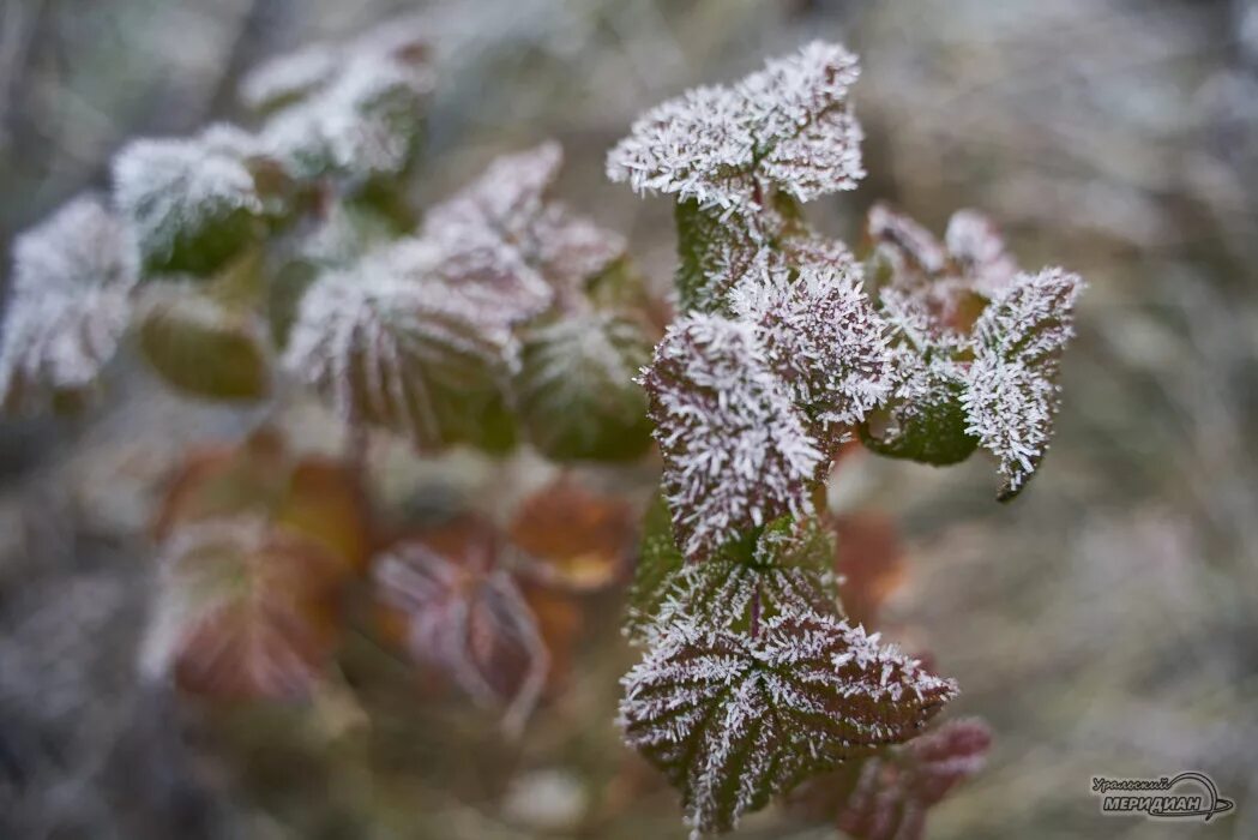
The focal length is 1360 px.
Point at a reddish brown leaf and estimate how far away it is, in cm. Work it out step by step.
Position in the image: (465, 616)
Edges: (410, 538), (531, 712)
Size in the image = sqrt((531 - 410)**2 + (712 - 538)**2) = 212 px
Real size ~ 3.7 cm
Distance from the camera = focal length * real size / size in the image = 1360 * 3.7 / 212 = 23.7 cm
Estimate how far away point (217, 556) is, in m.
0.25
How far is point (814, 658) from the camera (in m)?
0.17
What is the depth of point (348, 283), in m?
0.20
